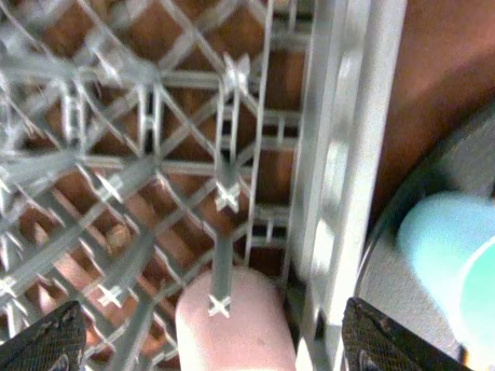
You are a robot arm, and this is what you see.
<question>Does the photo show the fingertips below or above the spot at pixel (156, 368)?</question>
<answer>Above.</answer>
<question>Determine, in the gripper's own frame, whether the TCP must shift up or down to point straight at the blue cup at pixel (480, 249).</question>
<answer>Down.</answer>
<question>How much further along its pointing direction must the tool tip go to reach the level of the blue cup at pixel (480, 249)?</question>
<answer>6.2 cm.</answer>
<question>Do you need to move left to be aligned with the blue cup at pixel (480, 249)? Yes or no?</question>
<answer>no</answer>
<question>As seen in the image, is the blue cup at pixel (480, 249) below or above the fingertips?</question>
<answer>Above.</answer>
